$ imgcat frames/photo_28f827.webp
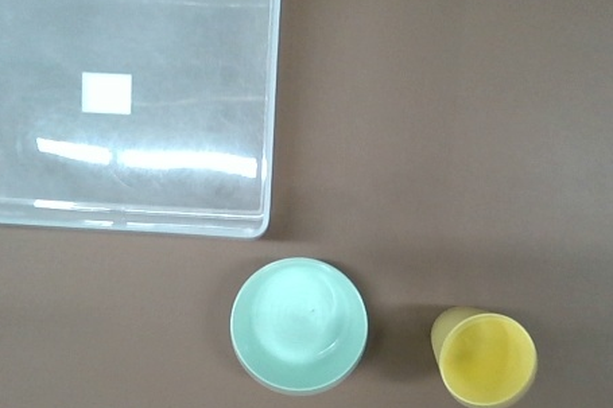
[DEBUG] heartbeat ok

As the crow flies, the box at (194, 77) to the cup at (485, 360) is thirty-seven centimetres.
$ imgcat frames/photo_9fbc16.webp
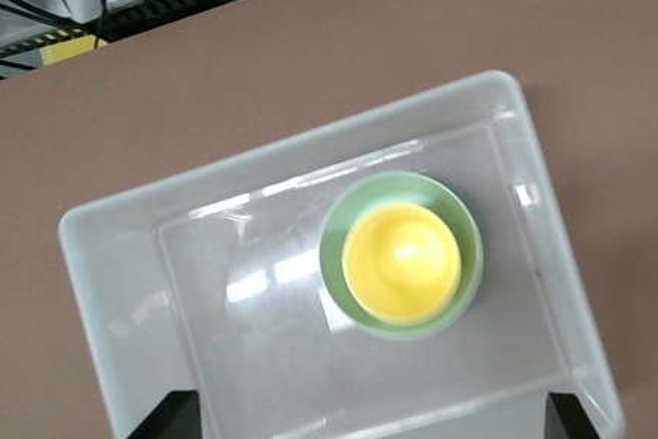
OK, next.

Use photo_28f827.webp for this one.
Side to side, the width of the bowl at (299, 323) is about thirteen centimetres.
